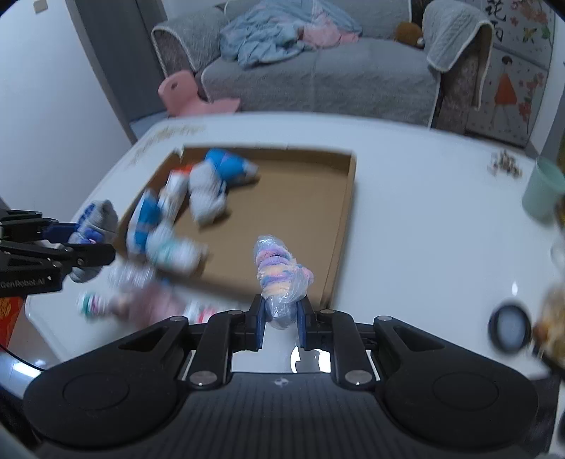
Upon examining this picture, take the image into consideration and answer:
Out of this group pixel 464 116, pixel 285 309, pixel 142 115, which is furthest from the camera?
pixel 142 115

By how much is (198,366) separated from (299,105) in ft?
3.709

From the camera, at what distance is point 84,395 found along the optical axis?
0.040 meters

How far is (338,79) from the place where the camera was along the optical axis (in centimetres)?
86.2

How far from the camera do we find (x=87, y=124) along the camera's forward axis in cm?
90.5

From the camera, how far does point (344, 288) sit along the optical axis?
26.1cm

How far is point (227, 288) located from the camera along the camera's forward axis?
261 mm

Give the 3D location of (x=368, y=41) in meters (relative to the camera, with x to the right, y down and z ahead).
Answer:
(0.394, -0.961, 0.932)

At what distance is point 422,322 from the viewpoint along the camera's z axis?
8.85 inches

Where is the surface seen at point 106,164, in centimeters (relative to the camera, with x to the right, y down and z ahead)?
(-92.9, -40.5, 108.3)

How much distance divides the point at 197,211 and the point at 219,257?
6.7cm

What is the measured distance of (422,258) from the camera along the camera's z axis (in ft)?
0.869

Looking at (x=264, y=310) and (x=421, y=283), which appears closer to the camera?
(x=264, y=310)

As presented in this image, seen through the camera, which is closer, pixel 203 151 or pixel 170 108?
pixel 203 151

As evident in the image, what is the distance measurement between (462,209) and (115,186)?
2.000ft

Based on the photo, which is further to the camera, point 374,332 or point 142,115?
point 142,115

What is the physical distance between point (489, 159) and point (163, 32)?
4.282ft

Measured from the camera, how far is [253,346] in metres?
0.088

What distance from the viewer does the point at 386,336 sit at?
0.076 m

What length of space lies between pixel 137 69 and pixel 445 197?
78.78 inches

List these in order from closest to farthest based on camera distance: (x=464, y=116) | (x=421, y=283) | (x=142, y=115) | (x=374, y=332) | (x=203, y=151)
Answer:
(x=374, y=332) < (x=421, y=283) < (x=203, y=151) < (x=464, y=116) < (x=142, y=115)

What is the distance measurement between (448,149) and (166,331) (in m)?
0.469

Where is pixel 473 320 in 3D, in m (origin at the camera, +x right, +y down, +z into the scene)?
(0.195, 0.081, 0.213)
